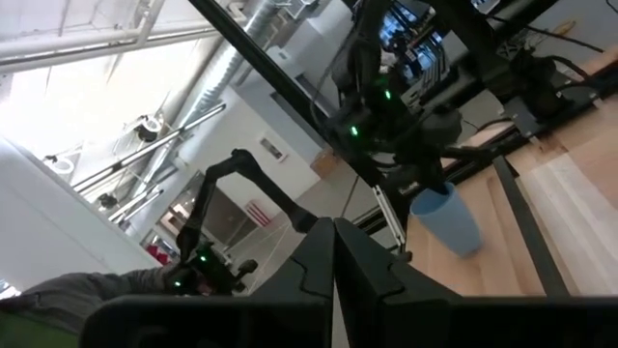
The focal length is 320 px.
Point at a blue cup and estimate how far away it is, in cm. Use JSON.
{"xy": [440, 211], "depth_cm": 50.0}
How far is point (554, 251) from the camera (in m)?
0.237
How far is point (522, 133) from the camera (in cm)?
62.4
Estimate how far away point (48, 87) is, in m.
2.898
